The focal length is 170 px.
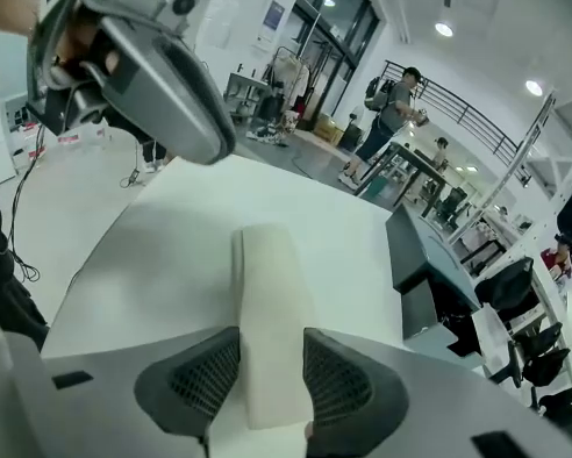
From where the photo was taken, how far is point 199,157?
0.096 meters

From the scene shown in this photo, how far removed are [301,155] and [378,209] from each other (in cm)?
231.0

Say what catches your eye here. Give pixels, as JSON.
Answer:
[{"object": "case", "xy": [267, 300]}]

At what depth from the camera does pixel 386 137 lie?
183.5 cm

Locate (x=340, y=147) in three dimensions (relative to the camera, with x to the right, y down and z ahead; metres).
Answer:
(1.492, -2.255, 4.597)

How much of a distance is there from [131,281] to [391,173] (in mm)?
4713

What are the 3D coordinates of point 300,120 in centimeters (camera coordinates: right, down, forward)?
(39.8, -277.5, 417.6)

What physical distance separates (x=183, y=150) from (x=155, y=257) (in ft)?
0.366

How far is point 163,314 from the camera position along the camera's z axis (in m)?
0.110

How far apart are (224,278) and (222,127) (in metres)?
0.129

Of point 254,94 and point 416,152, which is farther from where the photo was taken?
point 254,94

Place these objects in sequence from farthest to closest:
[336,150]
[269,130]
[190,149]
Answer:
[336,150] → [269,130] → [190,149]

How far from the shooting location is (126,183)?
3.691 ft

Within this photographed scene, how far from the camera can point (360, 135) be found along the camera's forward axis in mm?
4278

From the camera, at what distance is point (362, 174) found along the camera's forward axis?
244.3 cm

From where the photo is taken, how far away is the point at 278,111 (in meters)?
3.197

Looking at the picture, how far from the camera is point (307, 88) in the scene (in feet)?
11.667

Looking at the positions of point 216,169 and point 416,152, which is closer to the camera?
point 216,169
